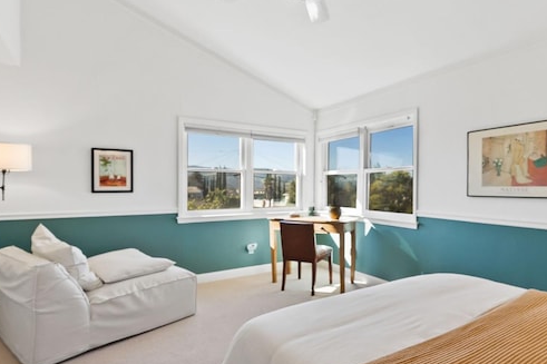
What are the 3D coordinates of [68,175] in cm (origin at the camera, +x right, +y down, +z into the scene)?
(-200, -6, 366)

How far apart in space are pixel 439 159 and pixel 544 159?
952 millimetres

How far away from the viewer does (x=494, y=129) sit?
9.40 feet

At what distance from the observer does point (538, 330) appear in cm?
127

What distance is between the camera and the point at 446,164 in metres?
3.31

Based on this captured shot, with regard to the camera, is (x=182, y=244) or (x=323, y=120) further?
(x=323, y=120)

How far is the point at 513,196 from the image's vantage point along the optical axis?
8.94 ft

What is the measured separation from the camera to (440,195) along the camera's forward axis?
335 cm

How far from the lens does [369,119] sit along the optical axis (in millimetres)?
4174

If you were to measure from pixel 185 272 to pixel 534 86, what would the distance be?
3315mm

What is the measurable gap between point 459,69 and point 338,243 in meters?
2.51

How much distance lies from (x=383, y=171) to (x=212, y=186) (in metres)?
2.12

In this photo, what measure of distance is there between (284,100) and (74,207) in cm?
279

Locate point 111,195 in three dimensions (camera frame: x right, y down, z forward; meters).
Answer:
(-1.68, 0.14, 3.86)

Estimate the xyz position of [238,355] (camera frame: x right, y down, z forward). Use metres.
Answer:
(-0.13, 0.67, 1.37)

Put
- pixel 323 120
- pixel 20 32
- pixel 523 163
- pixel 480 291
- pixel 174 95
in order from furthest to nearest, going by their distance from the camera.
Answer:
pixel 323 120 → pixel 174 95 → pixel 20 32 → pixel 523 163 → pixel 480 291

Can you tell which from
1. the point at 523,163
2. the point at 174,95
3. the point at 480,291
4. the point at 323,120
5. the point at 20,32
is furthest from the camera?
the point at 323,120

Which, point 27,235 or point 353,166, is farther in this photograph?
point 353,166

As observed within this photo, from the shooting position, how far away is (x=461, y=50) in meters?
2.97

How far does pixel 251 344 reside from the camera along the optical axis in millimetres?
1337

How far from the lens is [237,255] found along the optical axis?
452 centimetres

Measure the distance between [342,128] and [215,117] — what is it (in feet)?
5.33

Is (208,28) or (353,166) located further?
(353,166)
